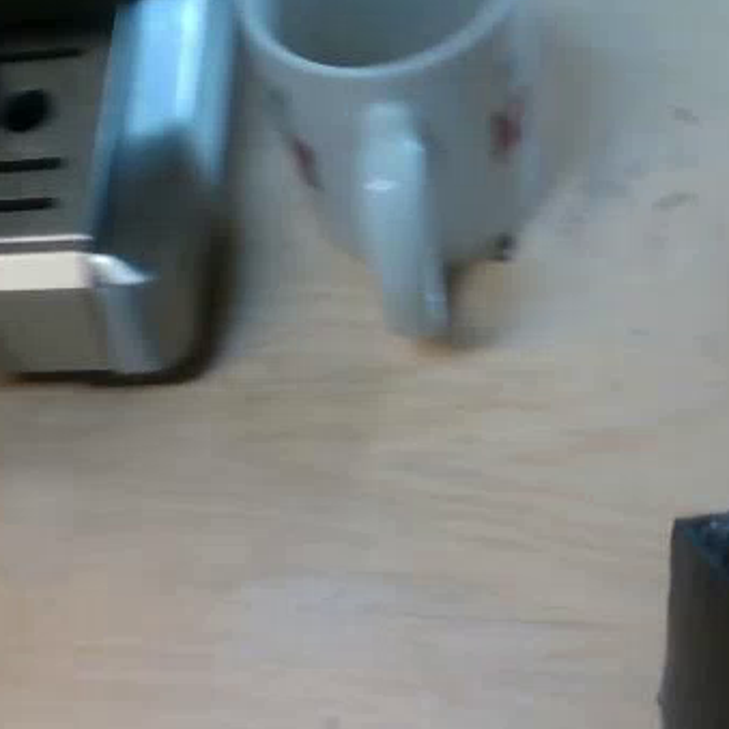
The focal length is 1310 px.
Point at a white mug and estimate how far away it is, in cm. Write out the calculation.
Pixel: (386, 44)
Edge pixels: (274, 120), (536, 95)
Size in the image = sqrt((536 - 274)^2 + (120 - 95)^2) = 263 px
Physical size ≈ 8.0 cm
Depth = focal length * physical size / size in the image = 1310 * 8.0 / 263 = 39.8 cm
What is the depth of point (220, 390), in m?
0.428
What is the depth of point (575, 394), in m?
0.401
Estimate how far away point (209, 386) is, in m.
0.430
